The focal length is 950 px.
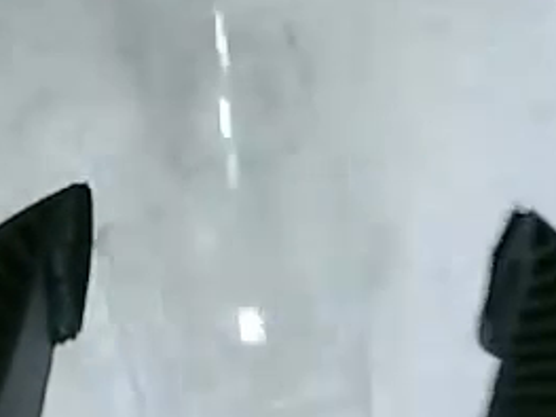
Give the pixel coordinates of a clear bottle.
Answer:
(246, 324)

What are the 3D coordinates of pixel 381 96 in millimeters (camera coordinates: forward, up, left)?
(153, 18, -16)

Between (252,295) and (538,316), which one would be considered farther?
(252,295)

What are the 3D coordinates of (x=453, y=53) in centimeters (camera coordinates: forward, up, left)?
(15.0, 2.4, -2.7)

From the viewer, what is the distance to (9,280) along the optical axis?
0.12 meters

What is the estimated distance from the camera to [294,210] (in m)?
0.16

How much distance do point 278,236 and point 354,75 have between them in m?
0.03

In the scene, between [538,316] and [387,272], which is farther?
[387,272]

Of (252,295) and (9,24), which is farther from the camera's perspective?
(252,295)

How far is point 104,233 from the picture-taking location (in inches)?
6.44

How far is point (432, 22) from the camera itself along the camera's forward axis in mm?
147

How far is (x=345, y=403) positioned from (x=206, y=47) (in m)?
0.08

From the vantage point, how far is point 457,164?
160 millimetres

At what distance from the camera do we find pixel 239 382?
0.18 m

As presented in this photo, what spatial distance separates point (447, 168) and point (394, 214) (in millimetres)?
12

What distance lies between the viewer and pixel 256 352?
0.18 meters

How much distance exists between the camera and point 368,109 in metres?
0.15

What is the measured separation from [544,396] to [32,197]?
90 mm
